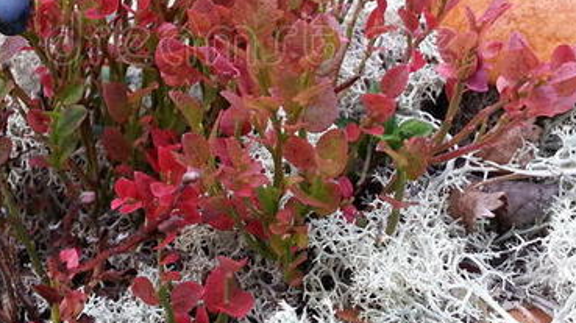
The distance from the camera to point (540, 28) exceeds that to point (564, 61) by 5 centimetres.
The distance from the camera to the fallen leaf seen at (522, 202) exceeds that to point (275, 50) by 5 centimetres.
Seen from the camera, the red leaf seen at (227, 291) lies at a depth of 27 centimetres.
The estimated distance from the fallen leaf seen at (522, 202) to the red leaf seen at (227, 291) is 8 centimetres.
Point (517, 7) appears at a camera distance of 31 centimetres.
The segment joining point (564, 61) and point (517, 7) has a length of 5 centimetres.
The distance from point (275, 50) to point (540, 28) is 8 centimetres.
